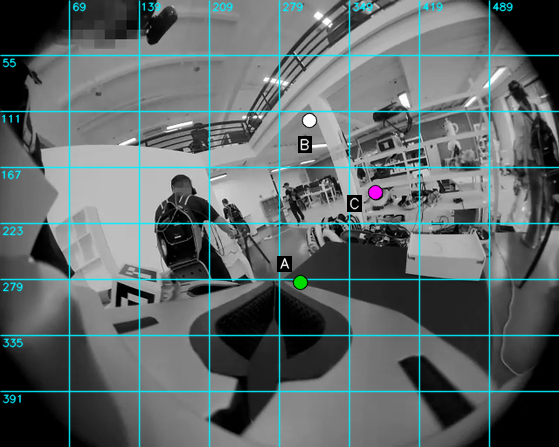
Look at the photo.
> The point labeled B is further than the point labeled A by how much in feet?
7.2
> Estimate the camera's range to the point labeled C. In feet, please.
6.5
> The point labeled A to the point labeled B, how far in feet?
11.6
